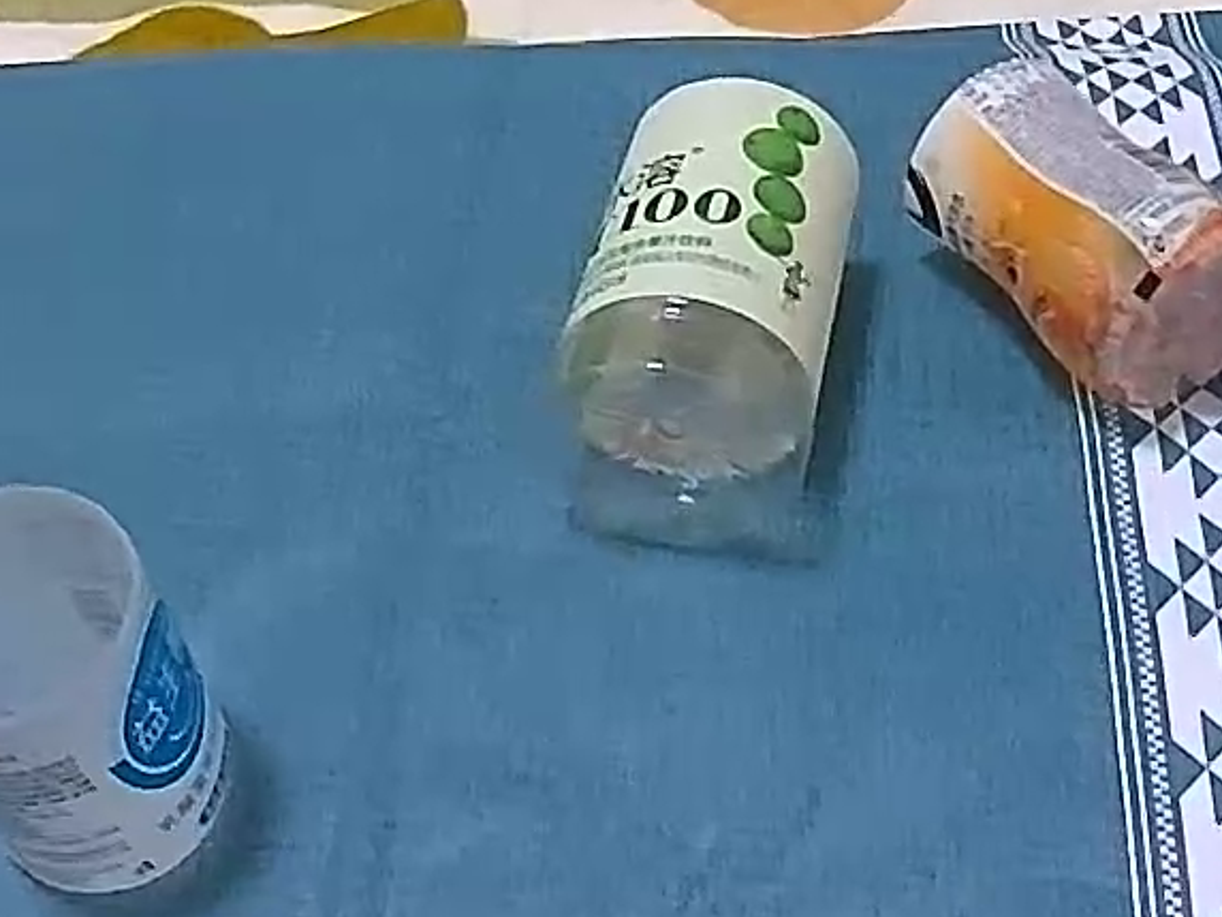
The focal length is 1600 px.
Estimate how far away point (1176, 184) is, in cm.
37.2
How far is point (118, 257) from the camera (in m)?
0.45
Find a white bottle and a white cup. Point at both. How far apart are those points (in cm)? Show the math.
White bottle: at (691, 358), depth ≈ 35.6 cm
White cup: at (26, 646), depth ≈ 30.4 cm
Gap in the image plane ≈ 15.0 cm
Depth gap = 35.6 - 30.4 = 5.2 cm
Total distance = √(gap in the image plane² + depth gap²) = √(15.0² + 5.2²) = 15.9 cm
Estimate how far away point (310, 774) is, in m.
0.35
